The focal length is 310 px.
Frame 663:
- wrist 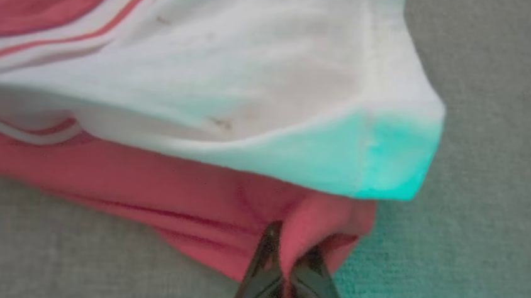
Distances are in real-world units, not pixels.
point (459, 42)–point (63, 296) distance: 20.4 centimetres.
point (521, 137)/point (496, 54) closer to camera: Point (521, 137).
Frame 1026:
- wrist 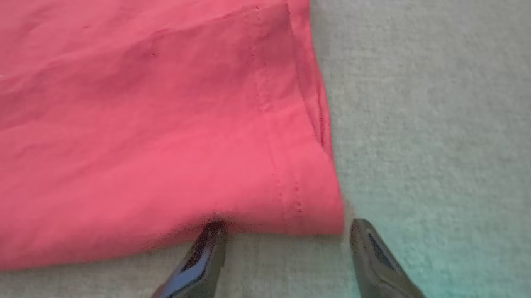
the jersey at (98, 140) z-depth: 13.0 centimetres.
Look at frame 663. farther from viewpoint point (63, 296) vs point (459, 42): Point (459, 42).
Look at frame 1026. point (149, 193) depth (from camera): 10.9 centimetres.
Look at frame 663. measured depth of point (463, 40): 16.7 centimetres.
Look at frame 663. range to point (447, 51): 16.3 centimetres.
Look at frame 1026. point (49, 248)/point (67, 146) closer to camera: Point (49, 248).
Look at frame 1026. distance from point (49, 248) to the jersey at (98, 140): 4.5 centimetres.
